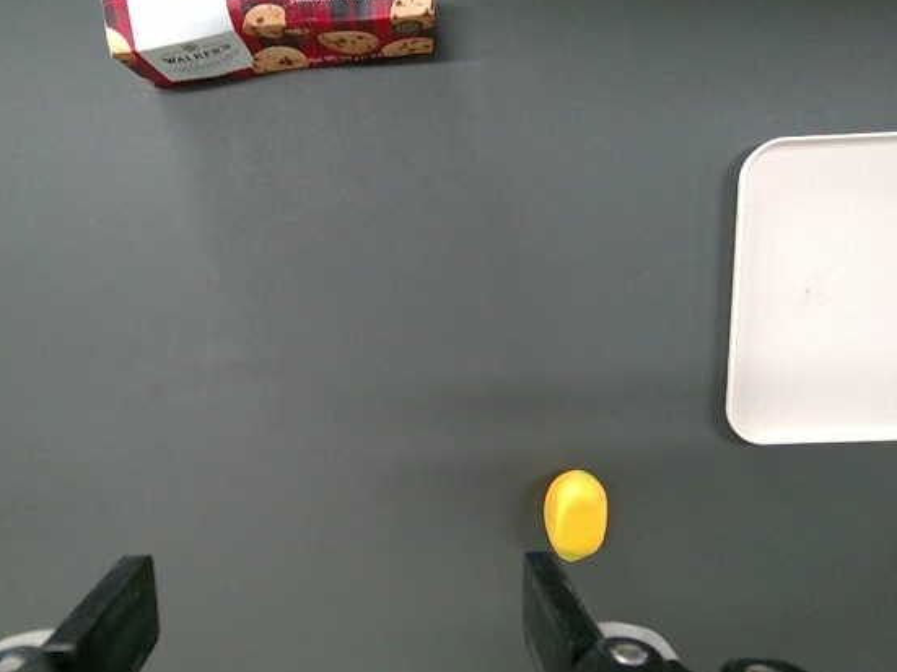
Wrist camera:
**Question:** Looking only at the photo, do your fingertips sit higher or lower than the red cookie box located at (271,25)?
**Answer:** In the photo, the fingertips appear lower than the red cookie box located at (271,25).

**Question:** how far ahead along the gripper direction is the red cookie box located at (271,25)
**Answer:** 32.7 centimetres.

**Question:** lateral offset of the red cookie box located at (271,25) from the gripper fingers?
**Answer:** Probably 6.4 centimetres to the left.

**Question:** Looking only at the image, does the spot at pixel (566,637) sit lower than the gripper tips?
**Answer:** Yes.

